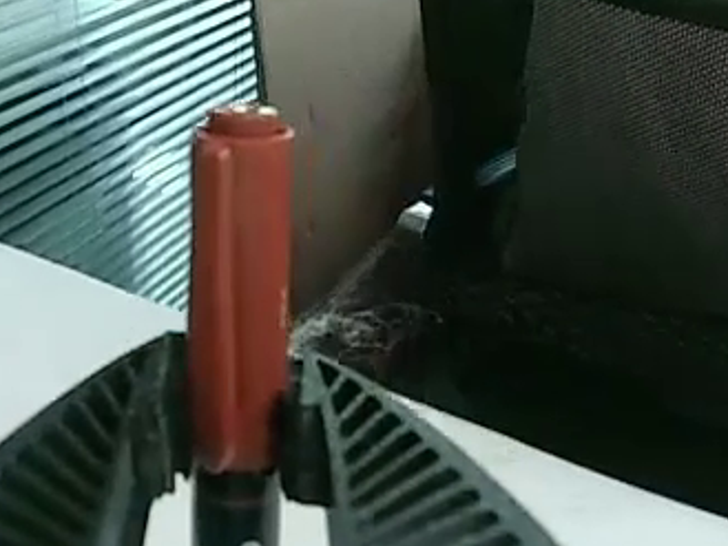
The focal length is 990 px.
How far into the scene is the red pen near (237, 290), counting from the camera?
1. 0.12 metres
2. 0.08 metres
1. 0.12 metres
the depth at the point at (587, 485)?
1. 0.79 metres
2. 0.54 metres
2. 0.54 metres
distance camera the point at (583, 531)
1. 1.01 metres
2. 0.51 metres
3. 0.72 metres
2. 0.51 metres
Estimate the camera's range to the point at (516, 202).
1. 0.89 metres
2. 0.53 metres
1. 0.89 metres
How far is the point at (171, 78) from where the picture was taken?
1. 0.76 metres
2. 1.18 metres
2. 1.18 metres
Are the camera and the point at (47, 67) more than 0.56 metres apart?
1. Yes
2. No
1. Yes
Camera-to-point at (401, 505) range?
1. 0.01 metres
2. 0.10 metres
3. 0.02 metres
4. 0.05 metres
2. 0.10 metres
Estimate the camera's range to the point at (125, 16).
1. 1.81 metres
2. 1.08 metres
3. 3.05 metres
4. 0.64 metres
2. 1.08 metres
